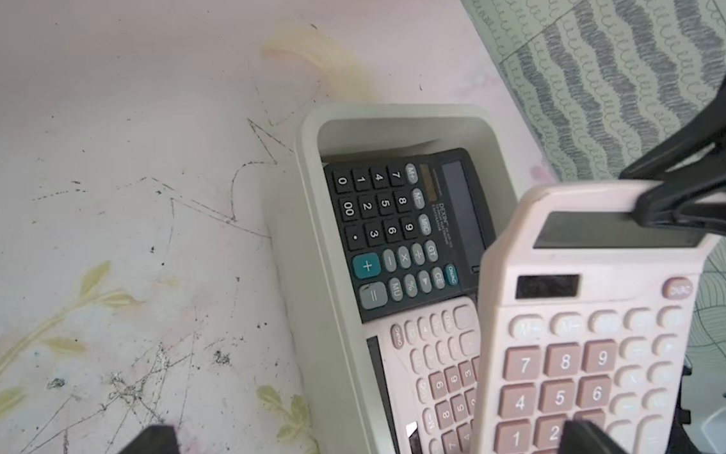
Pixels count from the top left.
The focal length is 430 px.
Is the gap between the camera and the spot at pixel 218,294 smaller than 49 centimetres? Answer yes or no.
Yes.
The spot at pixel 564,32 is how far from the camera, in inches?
Around 26.4 inches.
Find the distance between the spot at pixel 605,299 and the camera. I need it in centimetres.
About 19.8 centimetres from the camera.
